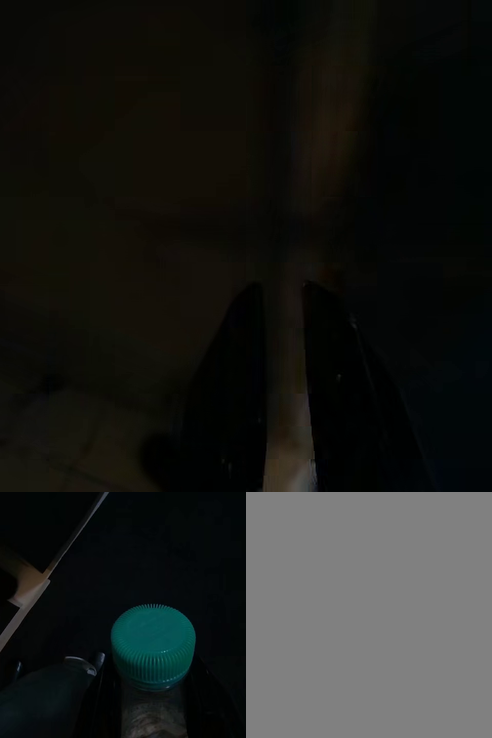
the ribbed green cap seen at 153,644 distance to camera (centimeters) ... 7
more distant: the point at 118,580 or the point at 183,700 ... point at 118,580
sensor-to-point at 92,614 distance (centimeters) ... 60
